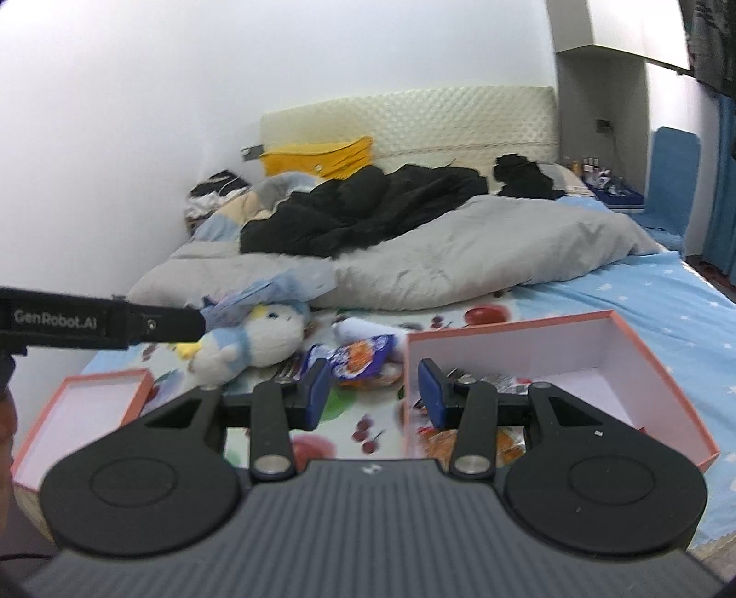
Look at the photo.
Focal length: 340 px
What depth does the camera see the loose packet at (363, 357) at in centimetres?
54.4
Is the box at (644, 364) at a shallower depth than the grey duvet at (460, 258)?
Yes
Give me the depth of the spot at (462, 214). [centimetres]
90.2
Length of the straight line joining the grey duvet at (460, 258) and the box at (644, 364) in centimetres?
46.6
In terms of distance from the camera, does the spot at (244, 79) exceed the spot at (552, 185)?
Yes
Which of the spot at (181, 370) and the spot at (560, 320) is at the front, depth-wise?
spot at (560, 320)
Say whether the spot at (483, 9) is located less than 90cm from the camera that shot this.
No
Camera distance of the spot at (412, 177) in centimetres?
108.4
